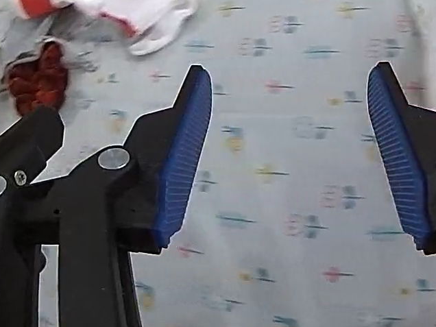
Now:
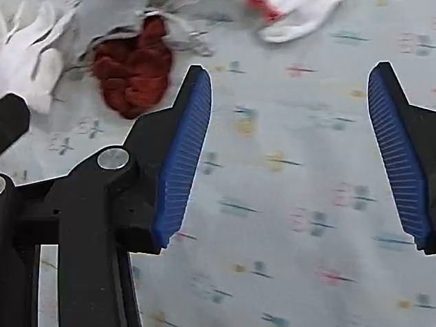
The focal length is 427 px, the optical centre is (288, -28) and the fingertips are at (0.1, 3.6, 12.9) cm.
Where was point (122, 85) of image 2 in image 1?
[29, 99]
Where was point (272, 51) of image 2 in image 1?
[139, 62]
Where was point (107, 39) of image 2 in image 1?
[16, 63]
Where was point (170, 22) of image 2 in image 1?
[62, 47]
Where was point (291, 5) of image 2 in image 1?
[147, 23]
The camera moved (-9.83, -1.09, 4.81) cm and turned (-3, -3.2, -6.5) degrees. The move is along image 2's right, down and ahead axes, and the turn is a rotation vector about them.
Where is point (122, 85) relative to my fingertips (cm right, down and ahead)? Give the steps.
Match in image 1: (29, 99)
Lens distortion: too large to triangulate
Estimated depth ≈ 26.9 cm
Right of the camera ≈ -11.3 cm
Down from the camera ≈ 7.7 cm
From the fingertips = (right, down, depth) - fingertips = (-11.3, 7.7, 26.9) - (0.1, 3.6, 12.9) = (-11.4, 4.1, 14.0) cm
Between the fingers? no
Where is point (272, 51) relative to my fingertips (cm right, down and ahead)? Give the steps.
Match in image 1: (139, 62)
Lens distortion: too large to triangulate
Estimated depth ≈ 28.9 cm
Right of the camera = (x - centre x) · depth / focal length = (272 - 288) · 28.9 / 427 = -1.1 cm
Down from the camera = (y - centre y) · depth / focal length = (51 - (-28)) · 28.9 / 427 = 5.3 cm
From the fingertips = (right, down, depth) - fingertips = (-1.1, 5.3, 28.9) - (0.1, 3.6, 12.9) = (-1.2, 1.7, 16.0) cm
Between the fingers? no
